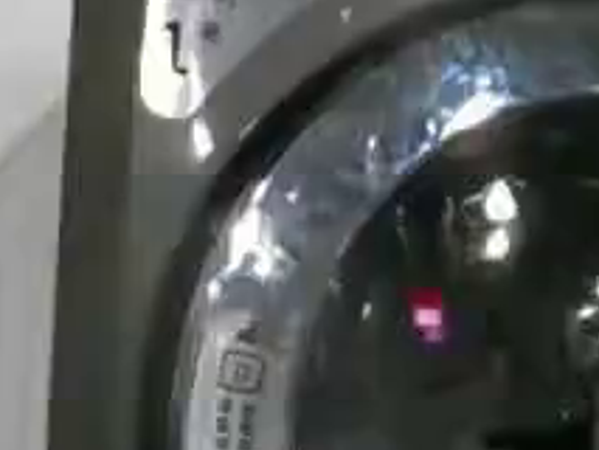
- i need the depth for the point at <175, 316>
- 541 mm
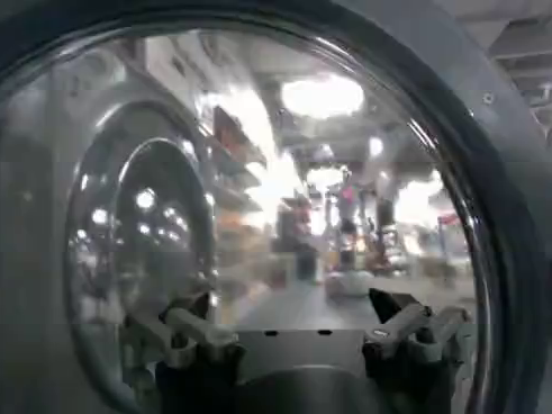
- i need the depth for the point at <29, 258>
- 423 mm
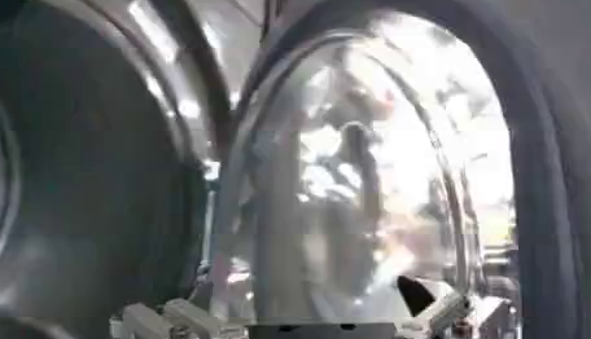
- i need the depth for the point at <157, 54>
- 509 mm
